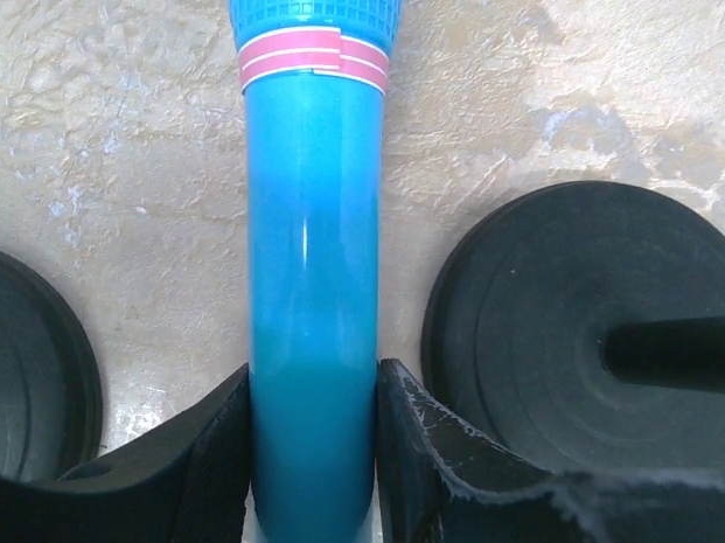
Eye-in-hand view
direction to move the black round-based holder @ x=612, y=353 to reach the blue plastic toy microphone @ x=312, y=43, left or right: left
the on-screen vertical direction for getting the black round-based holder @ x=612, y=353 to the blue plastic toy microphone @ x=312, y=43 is up
